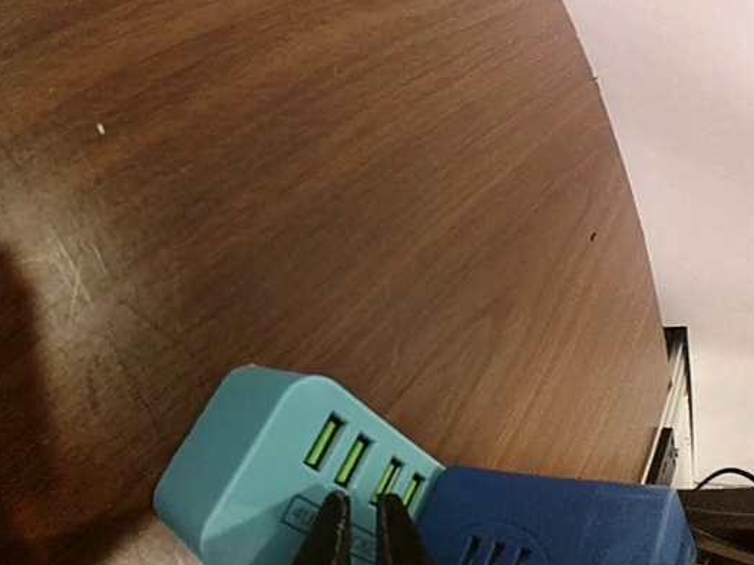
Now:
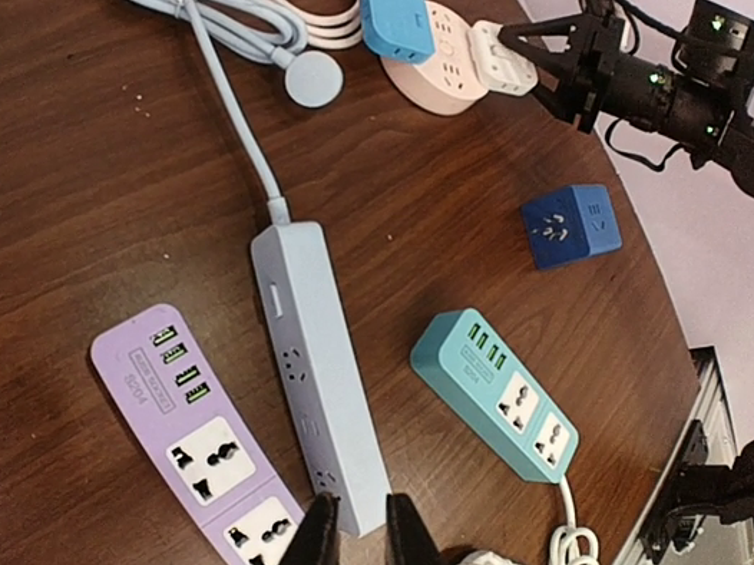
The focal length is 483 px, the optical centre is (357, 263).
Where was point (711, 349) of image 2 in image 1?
[684, 329]
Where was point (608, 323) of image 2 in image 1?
[587, 312]
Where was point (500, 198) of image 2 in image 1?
[418, 67]
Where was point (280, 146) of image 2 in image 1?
out of view
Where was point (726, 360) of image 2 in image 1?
[699, 345]
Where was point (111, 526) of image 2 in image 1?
out of view
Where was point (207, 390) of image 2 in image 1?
out of view
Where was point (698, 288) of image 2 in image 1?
[682, 253]
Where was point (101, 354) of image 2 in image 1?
out of view
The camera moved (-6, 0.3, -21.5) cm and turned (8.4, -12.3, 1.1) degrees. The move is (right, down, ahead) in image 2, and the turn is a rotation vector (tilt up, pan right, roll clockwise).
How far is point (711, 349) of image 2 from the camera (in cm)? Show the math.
Match in image 1: (684, 329)
Lens distortion: too large to triangulate
Depth ≈ 57.3 cm
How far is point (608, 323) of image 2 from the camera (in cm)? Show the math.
Match in image 1: (587, 312)
Lens distortion: too large to triangulate
Depth ≈ 44.3 cm
